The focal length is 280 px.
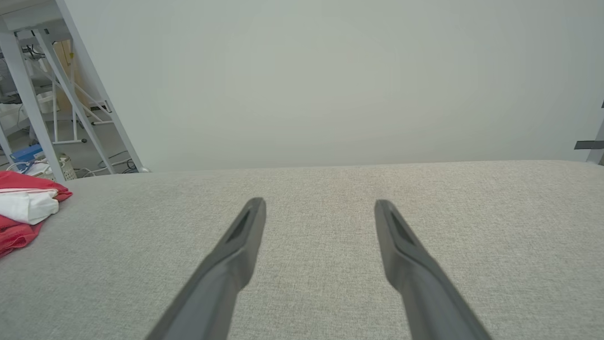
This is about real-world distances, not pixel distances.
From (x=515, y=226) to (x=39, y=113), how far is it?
1.453 m

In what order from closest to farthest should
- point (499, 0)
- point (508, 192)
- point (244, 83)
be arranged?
point (508, 192), point (499, 0), point (244, 83)

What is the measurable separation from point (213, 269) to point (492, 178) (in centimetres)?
40.6

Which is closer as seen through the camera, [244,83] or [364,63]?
[364,63]

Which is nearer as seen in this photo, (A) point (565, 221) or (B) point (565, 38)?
(A) point (565, 221)

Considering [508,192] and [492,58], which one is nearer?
[508,192]

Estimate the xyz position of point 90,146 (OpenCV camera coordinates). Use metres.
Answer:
(-1.502, -0.164, 1.955)

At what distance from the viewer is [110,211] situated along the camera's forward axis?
406mm

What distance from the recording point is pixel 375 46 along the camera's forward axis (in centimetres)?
55.0

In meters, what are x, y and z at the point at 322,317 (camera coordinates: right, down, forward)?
(0.017, 0.119, 0.214)

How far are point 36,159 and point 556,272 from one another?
78.69 inches

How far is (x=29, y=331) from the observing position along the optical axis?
244mm

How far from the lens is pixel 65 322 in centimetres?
24.7

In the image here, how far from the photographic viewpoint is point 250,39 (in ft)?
1.950

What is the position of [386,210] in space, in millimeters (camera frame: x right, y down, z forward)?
(30, 15, 97)

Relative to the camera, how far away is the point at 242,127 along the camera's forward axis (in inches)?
27.95

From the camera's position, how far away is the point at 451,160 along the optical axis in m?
0.635

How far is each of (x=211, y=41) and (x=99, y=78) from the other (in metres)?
0.351

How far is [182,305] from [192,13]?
2.215 ft

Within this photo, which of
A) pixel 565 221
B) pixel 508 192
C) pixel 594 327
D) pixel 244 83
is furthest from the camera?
pixel 244 83

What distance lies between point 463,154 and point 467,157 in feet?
0.050

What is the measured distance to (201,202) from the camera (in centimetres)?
39.2

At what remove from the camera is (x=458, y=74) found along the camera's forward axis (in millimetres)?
542
